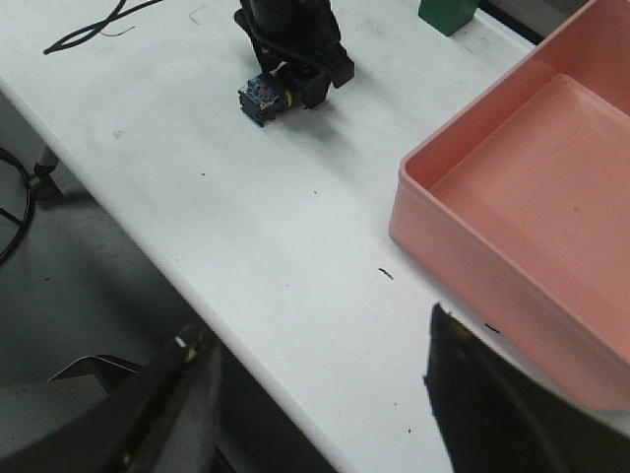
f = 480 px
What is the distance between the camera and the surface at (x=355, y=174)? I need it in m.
Close to 0.473 m.
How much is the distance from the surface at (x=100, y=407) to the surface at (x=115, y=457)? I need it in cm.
About 1.7 cm apart.
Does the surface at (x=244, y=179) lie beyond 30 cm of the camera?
Yes
